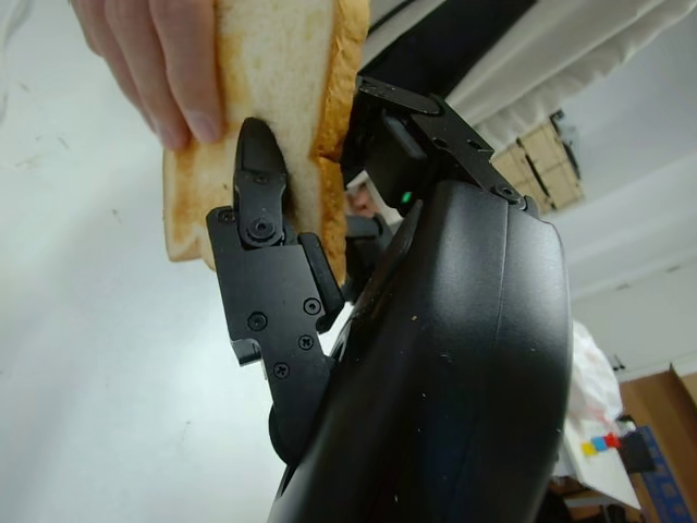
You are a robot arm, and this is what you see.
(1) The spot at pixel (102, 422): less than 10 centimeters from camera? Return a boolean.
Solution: False
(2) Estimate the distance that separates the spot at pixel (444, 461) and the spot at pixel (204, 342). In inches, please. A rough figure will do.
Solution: About 10 inches.
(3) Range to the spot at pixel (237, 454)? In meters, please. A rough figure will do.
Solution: About 0.25 meters.
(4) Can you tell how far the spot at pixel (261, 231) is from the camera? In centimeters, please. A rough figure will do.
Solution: About 8 centimeters.
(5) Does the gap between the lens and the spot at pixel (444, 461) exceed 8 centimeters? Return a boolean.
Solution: False
